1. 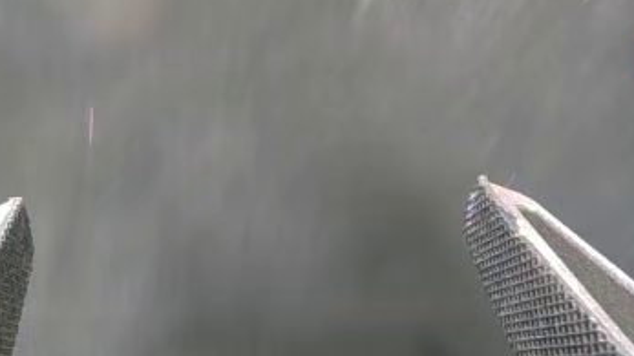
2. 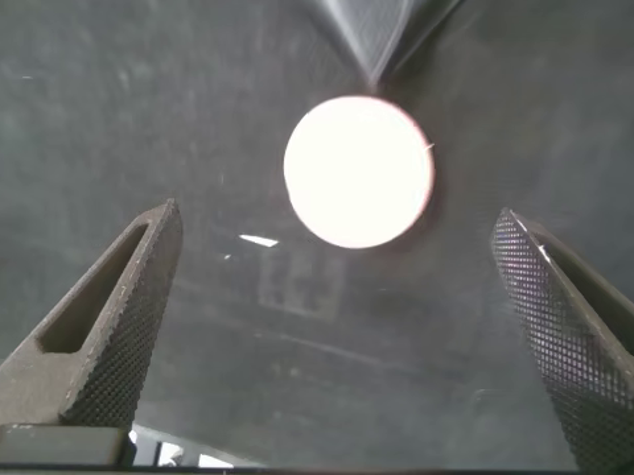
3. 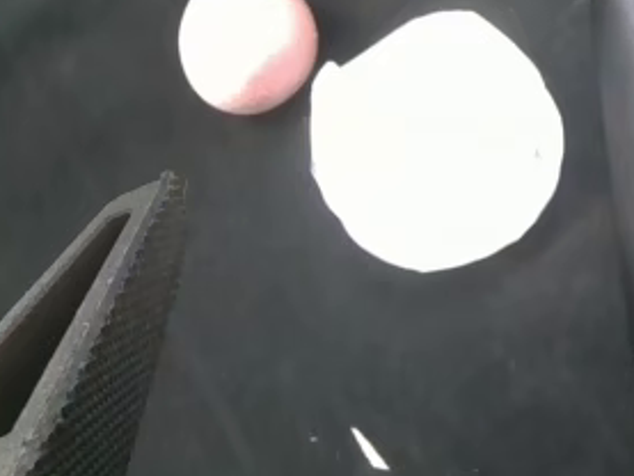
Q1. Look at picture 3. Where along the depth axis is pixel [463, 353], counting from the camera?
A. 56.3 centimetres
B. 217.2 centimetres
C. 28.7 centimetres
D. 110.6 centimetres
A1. C.

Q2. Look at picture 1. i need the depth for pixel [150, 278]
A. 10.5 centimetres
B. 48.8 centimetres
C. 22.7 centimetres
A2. C.

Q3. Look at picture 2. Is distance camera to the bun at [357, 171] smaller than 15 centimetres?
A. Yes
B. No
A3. B.

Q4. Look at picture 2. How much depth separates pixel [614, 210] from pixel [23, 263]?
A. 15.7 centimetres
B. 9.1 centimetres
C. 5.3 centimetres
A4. B.

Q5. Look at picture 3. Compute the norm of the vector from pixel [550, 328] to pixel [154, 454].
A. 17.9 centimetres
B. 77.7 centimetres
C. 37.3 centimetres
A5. A.

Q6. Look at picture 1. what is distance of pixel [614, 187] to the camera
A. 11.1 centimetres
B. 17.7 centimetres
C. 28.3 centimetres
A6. C.

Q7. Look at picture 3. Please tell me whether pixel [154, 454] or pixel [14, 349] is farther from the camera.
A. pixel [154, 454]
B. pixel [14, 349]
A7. A.

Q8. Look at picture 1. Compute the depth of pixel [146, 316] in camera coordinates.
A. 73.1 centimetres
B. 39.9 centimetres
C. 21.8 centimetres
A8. C.

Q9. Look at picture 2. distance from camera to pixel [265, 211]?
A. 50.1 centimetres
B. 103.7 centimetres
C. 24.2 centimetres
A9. C.

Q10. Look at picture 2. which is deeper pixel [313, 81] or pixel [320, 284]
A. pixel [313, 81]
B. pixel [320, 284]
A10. B.

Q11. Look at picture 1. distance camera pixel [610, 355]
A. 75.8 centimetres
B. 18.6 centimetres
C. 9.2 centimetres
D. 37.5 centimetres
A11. C.

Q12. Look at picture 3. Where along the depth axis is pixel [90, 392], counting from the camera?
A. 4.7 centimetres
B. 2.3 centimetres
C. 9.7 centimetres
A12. C.

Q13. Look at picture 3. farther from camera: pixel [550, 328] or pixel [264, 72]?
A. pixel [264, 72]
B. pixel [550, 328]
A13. A.

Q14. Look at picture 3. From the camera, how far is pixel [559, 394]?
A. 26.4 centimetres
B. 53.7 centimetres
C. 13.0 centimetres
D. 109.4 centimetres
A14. A.

